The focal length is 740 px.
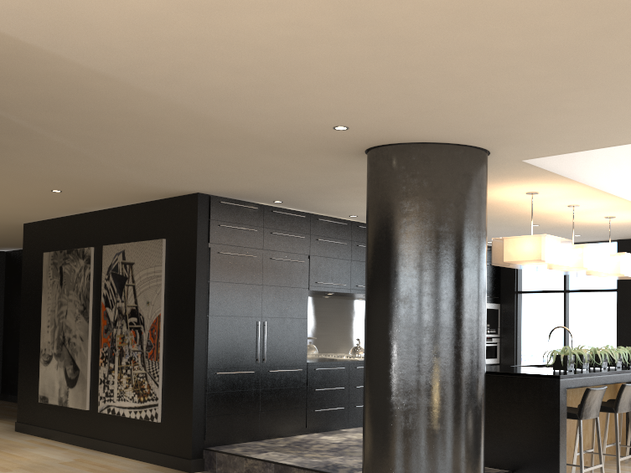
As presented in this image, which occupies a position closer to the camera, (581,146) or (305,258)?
(581,146)

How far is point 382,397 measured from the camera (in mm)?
5110

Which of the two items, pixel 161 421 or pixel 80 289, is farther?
pixel 80 289

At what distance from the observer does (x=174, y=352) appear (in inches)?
290

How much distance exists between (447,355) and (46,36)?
10.4 feet

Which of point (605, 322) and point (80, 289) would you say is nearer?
point (80, 289)

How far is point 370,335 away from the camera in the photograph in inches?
206

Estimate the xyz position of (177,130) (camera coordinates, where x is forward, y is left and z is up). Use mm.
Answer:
(5070, 927, 709)

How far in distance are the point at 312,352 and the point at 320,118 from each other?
5.09 meters

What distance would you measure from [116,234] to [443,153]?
14.5 ft

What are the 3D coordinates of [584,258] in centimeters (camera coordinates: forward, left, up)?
(722, -264, -21)

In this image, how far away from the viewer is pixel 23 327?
9663mm

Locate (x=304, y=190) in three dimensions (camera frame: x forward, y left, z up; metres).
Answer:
(7.14, 0.10, 0.44)

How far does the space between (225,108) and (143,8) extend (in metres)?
1.39

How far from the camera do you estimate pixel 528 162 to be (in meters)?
5.80

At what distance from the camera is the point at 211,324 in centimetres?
731

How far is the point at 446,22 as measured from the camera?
3226 millimetres

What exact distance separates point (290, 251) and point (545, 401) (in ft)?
10.8

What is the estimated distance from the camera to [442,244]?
5.16 metres

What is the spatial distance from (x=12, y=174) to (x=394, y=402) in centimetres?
399

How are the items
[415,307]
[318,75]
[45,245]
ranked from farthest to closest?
[45,245]
[415,307]
[318,75]

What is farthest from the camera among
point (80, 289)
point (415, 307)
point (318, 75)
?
point (80, 289)

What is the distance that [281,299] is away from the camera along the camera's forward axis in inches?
316
